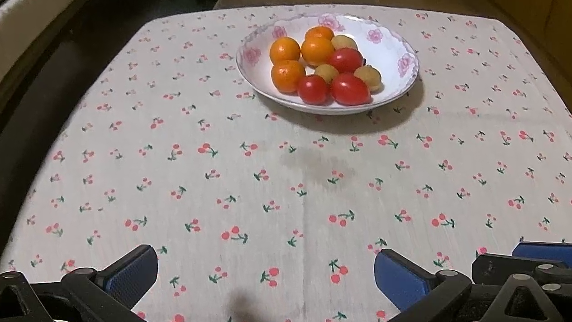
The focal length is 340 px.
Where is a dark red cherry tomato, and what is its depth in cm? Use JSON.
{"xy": [313, 89], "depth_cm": 30.3}
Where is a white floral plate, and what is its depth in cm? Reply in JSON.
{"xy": [386, 50], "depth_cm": 35.2}
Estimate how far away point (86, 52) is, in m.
0.440
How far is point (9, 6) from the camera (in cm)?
26.9
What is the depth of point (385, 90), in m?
0.318
